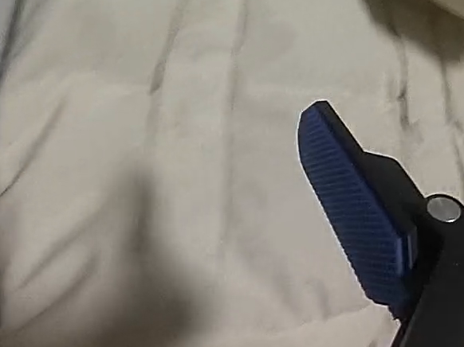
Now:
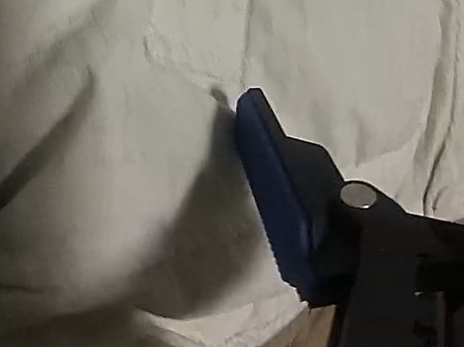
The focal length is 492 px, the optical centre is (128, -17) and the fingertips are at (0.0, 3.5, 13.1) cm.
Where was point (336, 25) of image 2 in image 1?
[303, 217]
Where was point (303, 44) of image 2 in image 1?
[275, 232]
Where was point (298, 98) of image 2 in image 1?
[264, 269]
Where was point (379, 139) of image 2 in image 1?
[340, 296]
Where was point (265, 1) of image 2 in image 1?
[237, 202]
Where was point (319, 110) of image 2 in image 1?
[290, 276]
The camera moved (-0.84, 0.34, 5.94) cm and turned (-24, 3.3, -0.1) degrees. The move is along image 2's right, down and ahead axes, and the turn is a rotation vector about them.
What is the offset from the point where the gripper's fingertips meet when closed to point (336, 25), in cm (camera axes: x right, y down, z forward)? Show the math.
Match in image 1: (303, 217)
Lens distortion: too large to triangulate
Estimated depth ≈ 14.9 cm
Right of the camera ≈ 6.8 cm
Down from the camera ≈ 1.4 cm
From the fingertips = (right, down, depth) - fingertips = (6.8, 1.4, 14.9) - (0.0, 3.5, 13.1) = (6.8, -2.1, 1.8) cm
Between the fingers? no
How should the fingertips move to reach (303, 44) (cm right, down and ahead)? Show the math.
Match in image 1: (275, 232)
Lens distortion: too large to triangulate
Estimated depth ≈ 14.1 cm
Right of the camera ≈ 5.3 cm
Down from the camera ≈ 1.9 cm
From the fingertips = (right, down, depth) - fingertips = (5.3, 1.9, 14.1) - (0.0, 3.5, 13.1) = (5.3, -1.6, 1.0) cm
Between the fingers? no
